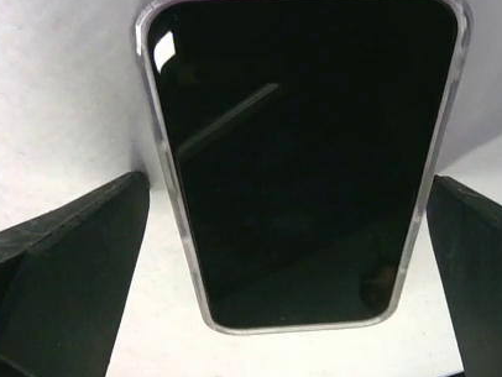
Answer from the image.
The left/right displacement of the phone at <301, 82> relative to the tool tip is 0.4 cm to the right.
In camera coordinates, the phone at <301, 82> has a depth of 11.6 cm.
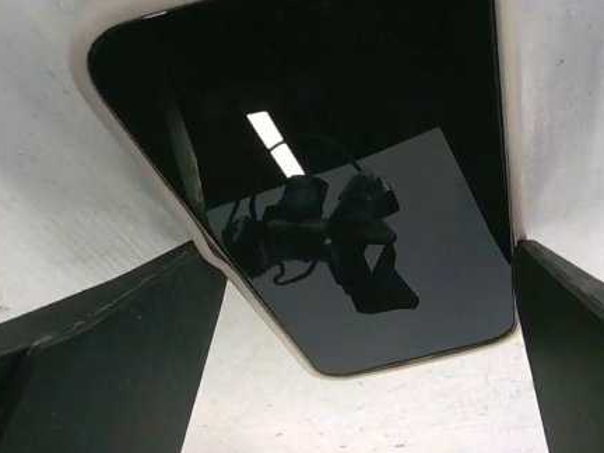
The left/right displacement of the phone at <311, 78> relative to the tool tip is 0.9 cm to the left.
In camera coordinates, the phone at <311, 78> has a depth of 10.2 cm.
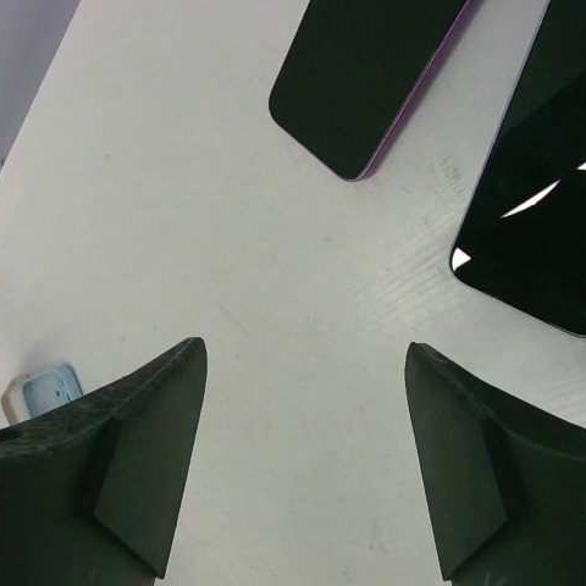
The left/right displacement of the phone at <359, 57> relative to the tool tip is 2.3 cm to the right.
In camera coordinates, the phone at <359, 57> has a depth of 21.5 cm.
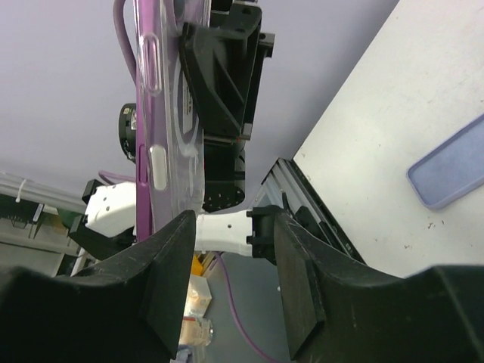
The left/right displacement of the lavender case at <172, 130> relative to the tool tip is 2.6 cm to the left.
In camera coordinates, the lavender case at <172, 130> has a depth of 12.4 cm.
